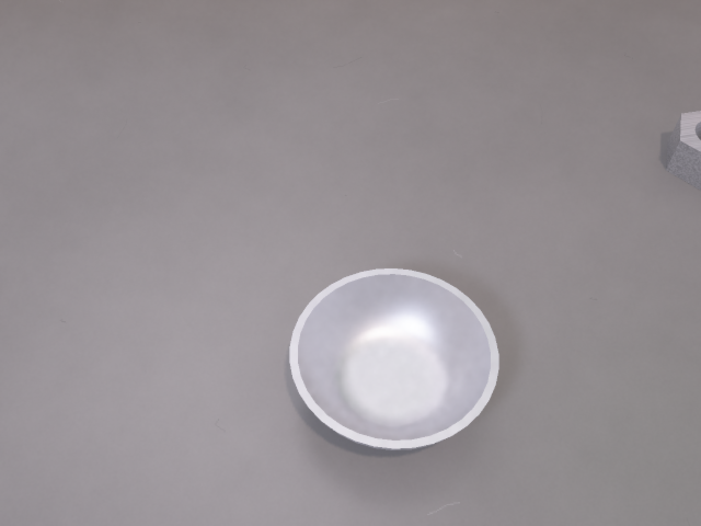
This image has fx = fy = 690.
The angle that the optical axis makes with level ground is 51 degrees.
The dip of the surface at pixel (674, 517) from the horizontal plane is 0 degrees.
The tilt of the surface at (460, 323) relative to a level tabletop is 63 degrees.
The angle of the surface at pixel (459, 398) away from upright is 39 degrees.
